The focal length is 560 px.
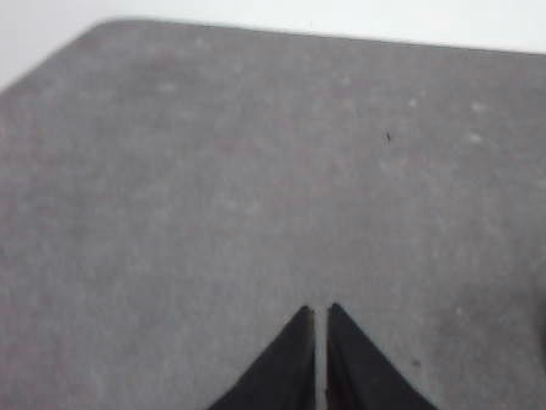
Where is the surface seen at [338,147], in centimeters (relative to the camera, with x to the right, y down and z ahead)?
(5.3, -4.7, 44.8)

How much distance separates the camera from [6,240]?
33.6cm

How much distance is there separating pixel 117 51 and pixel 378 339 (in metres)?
0.466

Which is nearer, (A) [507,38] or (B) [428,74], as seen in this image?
(B) [428,74]

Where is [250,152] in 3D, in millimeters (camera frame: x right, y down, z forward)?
(-18, -41, 436)

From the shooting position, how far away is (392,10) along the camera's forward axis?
675 millimetres

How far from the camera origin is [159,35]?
67.0 cm

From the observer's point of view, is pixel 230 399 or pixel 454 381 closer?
pixel 230 399

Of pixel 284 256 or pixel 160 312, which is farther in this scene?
pixel 284 256

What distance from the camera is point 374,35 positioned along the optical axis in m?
0.693

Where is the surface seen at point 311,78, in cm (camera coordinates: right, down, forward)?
(4.0, -13.2, 57.4)

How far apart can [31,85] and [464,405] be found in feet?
1.488

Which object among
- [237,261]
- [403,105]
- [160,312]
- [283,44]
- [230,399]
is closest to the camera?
[230,399]

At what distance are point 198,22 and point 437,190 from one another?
436 millimetres

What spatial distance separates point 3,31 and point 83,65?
23.3cm

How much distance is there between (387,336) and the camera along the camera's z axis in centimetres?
28.1

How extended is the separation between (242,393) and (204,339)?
0.196 meters

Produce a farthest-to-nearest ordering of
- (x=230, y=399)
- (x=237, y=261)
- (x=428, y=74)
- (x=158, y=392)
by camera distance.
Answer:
(x=428, y=74), (x=237, y=261), (x=158, y=392), (x=230, y=399)

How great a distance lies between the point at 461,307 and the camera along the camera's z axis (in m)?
0.299

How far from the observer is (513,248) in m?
0.345

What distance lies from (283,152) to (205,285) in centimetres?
16.0

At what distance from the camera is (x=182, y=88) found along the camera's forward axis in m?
0.534

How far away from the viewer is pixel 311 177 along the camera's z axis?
0.407 meters
